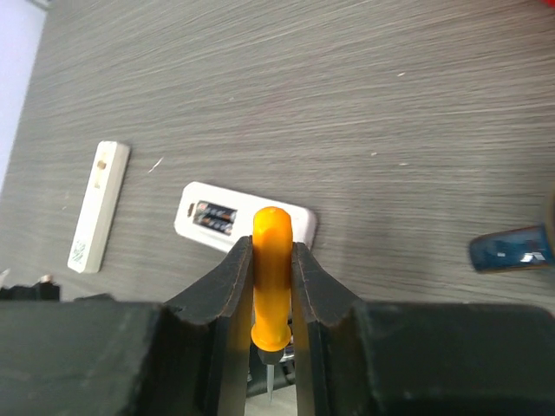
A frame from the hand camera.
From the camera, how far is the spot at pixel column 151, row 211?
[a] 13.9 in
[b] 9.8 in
[a]
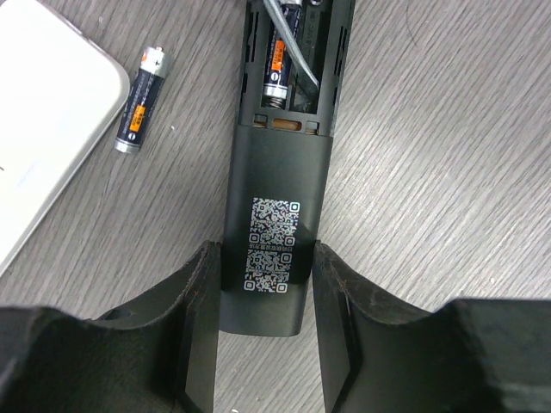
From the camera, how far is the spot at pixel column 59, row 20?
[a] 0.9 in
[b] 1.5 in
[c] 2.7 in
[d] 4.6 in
[d]
